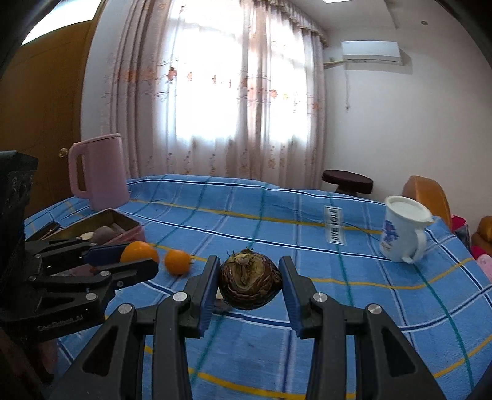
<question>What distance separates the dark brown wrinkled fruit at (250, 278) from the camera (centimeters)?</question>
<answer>Approximately 10.2 centimeters.</answer>
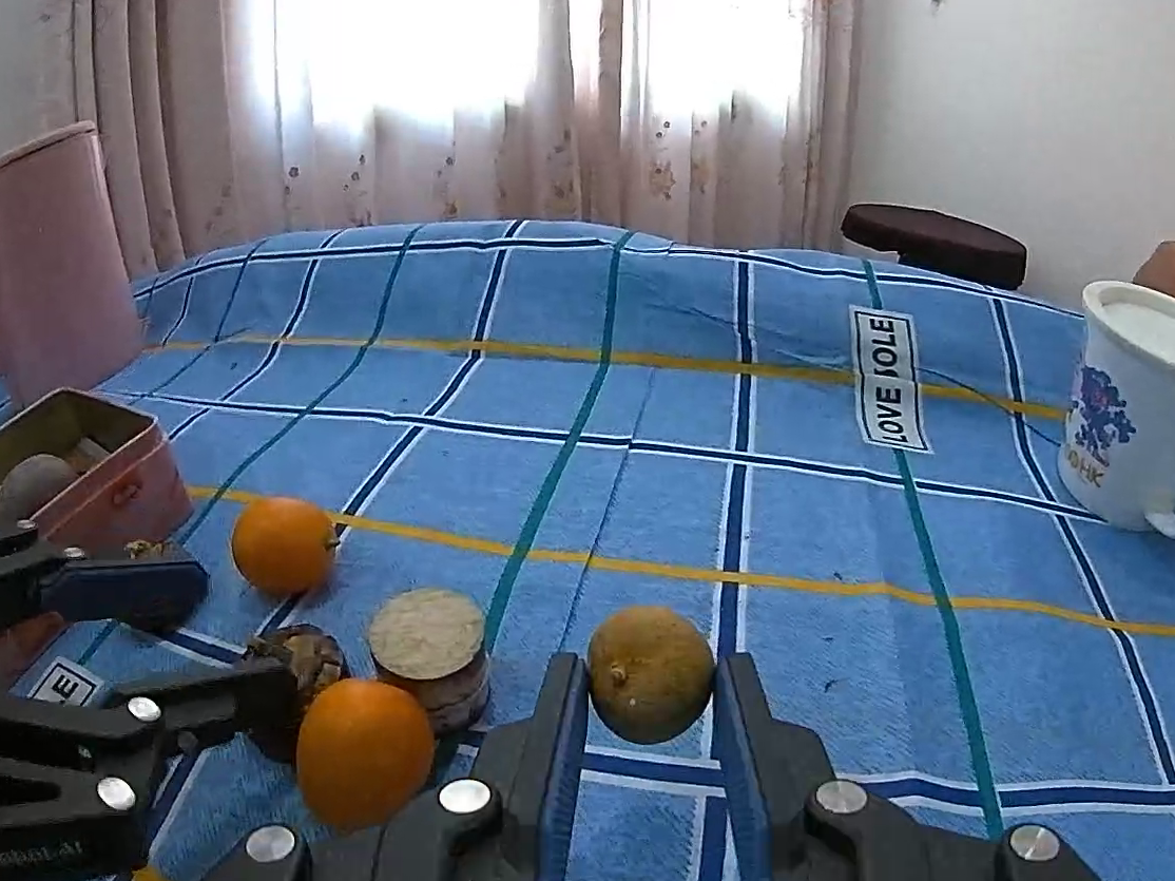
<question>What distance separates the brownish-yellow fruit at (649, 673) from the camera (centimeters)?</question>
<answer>Approximately 11.0 centimeters.</answer>
